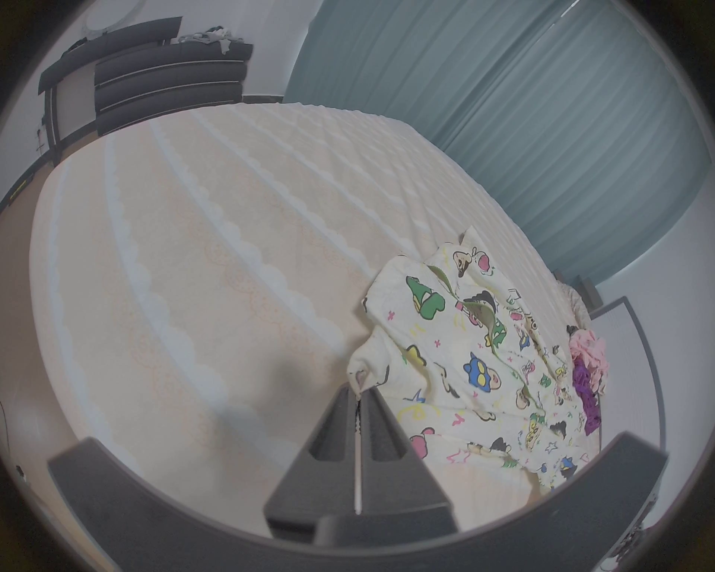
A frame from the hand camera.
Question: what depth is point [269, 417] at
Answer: approximately 9.1 cm

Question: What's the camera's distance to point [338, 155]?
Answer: approximately 28.3 cm

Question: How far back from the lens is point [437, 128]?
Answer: approximately 104.3 cm

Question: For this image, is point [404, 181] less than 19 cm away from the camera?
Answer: no

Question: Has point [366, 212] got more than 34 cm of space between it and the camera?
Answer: no

